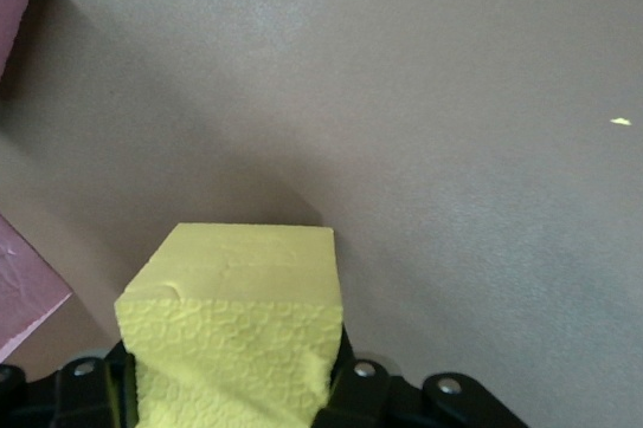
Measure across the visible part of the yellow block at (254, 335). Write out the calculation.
Actual size ≈ 5.8 cm
Opposite edges: (122, 335), (340, 335)
Apparent size = 340 - 122 = 218 px
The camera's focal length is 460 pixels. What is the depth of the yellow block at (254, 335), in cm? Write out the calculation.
Depth = focal length · actual size / apparent size = 460 · 5.8 / 218 = 12.2 cm
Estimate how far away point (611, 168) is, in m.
0.167
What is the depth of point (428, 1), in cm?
16.3
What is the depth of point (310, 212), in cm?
18.1
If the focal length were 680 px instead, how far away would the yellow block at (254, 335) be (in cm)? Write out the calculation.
Depth = focal length · actual size / apparent size = 680 · 5.8 / 218 = 18.1 cm
